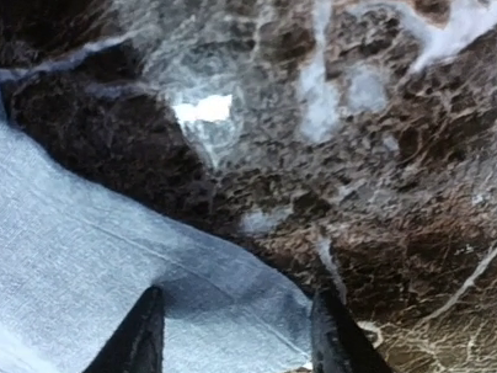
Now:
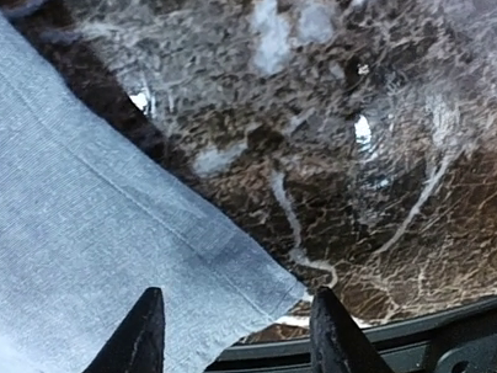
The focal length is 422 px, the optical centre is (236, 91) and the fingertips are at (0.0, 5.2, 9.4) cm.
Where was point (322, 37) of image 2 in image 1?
[375, 107]
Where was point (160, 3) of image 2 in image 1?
[201, 65]
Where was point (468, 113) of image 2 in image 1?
out of view
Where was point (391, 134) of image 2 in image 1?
[448, 208]
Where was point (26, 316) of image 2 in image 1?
[63, 346]
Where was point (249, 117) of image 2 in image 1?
[295, 184]
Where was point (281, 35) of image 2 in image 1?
[329, 103]
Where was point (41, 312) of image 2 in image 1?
[76, 342]
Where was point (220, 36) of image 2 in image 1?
[265, 102]
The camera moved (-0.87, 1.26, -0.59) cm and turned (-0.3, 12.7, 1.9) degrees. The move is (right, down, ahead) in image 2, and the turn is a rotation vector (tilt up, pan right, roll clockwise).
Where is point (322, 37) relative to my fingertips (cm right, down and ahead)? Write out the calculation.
Same point in image 1: (375, 107)
Lens distortion: small
Corrected for the turn = (375, 107) rotated by (0.3, -12.7, -1.9) degrees = (277, 101)
Parallax in y = 101 - 37 = 64 px
Pixels from centre = 101 - 91 = 10 px
Depth = (focal length · move down - pixels from centre · move ahead) / parallax = (422 · 1.26 - 10 · (-0.59)) / 64 = (531.72 - (-5.9)) / 64 = 537.62 / 64 = 8.4 cm
Right of the camera = (x - centre x) · depth / focal length = (322 - 236) · 8.4 / 422 = 1.7 cm
Down from the camera = (y - centre y) · depth / focal length = (37 - 91) · 8.4 / 422 = -1.1 cm
Offset = (right, down, depth) - fingertips = (1.7, -1.1, 8.4) - (0.0, 5.2, 9.4) = (1.7, -6.3, -1.0) cm
Would closing now pinch that exact spot? no
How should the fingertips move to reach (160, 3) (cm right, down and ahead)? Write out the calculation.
Same point in image 1: (201, 65)
Lens distortion: small
Corrected for the turn = (201, 65) rotated by (0.3, -12.7, -1.9) degrees = (102, 64)
Parallax in y = 64 - 3 = 61 px
Pixels from centre = 64 - 91 = -27 px
Depth = (focal length · move down - pixels from centre · move ahead) / parallax = (422 · 1.26 - (-27) · (-0.59)) / 61 = (531.72 - 15.93) / 61 = 515.79 / 61 = 8.5 cm
Right of the camera = (x - centre x) · depth / focal length = (160 - 236) · 8.5 / 422 = -1.5 cm
Down from the camera = (y - centre y) · depth / focal length = (3 - 91) · 8.5 / 422 = -1.8 cm
Offset = (right, down, depth) - fingertips = (-1.5, -1.8, 8.5) - (0.0, 5.2, 9.4) = (-1.5, -7.0, -0.9) cm
Would closing now pinch that exact spot? no
